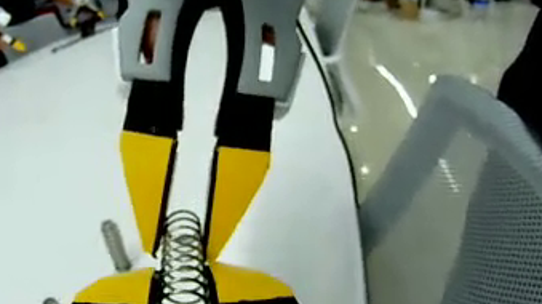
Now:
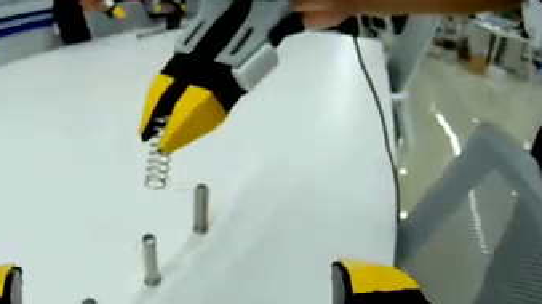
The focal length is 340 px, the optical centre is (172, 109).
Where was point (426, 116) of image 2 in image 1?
[366, 70]
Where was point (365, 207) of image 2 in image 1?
[316, 200]
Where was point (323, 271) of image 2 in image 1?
hidden
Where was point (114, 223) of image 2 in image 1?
[33, 277]
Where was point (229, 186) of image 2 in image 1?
hidden
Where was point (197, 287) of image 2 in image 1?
out of view
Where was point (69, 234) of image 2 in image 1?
out of view
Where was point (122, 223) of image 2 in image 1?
[41, 276]
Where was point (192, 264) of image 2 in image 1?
out of view
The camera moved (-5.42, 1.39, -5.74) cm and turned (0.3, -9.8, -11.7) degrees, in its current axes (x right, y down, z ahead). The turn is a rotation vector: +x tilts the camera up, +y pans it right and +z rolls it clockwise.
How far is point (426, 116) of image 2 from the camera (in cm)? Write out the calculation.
Same point in image 1: (366, 70)
Lens distortion: too large to triangulate
Estimated depth ≈ 236.3 cm
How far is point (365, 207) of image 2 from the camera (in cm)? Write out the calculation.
Same point in image 1: (316, 200)
Lens distortion: too large to triangulate
Estimated depth ≈ 36.8 cm
